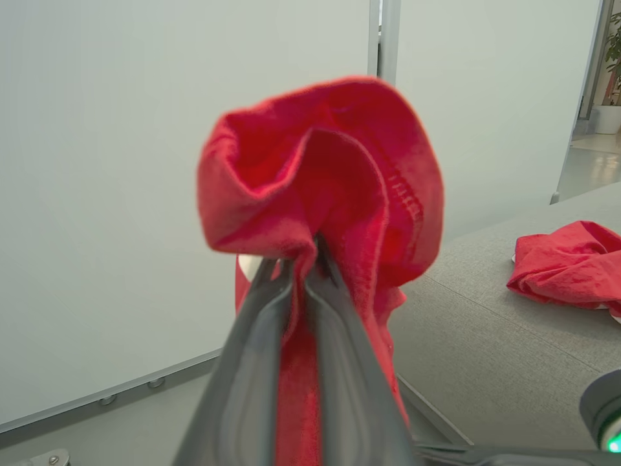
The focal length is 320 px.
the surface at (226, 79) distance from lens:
515 mm
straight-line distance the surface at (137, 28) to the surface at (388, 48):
493 mm
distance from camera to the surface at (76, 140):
432 mm
